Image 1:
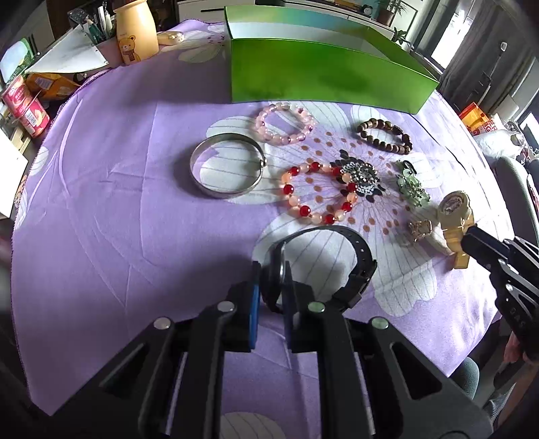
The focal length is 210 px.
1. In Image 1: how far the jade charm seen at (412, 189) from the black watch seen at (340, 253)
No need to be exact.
roughly 4 inches
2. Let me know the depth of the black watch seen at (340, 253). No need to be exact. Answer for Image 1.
5 inches.
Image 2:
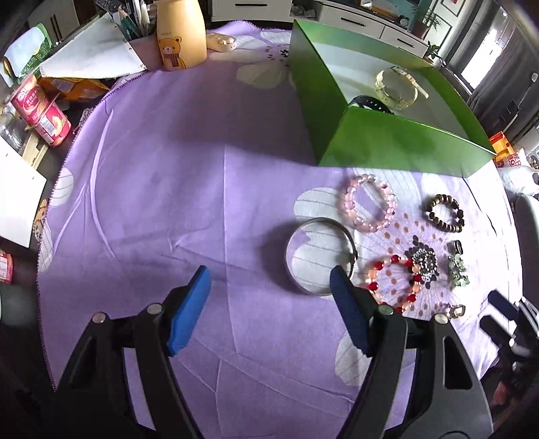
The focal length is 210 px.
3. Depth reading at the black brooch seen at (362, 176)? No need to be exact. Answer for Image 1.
Around 7 inches.
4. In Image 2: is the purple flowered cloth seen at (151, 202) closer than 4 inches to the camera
No
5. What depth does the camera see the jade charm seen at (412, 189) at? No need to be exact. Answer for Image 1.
The depth is 6 inches.
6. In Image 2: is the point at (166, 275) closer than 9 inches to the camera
Yes
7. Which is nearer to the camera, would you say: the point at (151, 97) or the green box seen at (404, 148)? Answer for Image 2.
The green box seen at (404, 148) is the nearer one.
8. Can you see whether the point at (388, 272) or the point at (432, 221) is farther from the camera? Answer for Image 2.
Looks like the point at (432, 221).
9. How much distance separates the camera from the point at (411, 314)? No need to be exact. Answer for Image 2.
The point at (411, 314) sits about 5 inches away.
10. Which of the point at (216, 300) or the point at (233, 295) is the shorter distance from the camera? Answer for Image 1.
The point at (233, 295) is in front.
